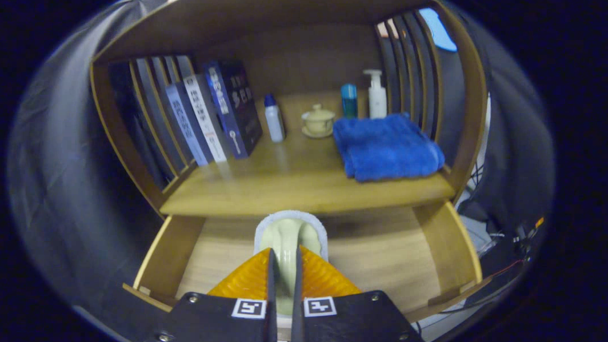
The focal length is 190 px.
Pixel <422, 203> appears at a camera distance of 0.237 m.
The books near <212, 115> has a depth from the camera of 0.358 m.
Of pixel <363, 164> and pixel <404, 75>, the one with the larger depth is pixel <404, 75>.
The blue towel near <386, 147> is at a depth of 0.276 m.
From the camera's viewpoint, the closer of pixel <415, 132> and pixel <376, 282> is pixel <376, 282>.
The blue towel near <386, 147> and pixel <363, 164> sit about 0.055 m from each other.
Subtracting the depth of pixel <244, 289> from that of pixel <426, 120> gives 0.223 m.
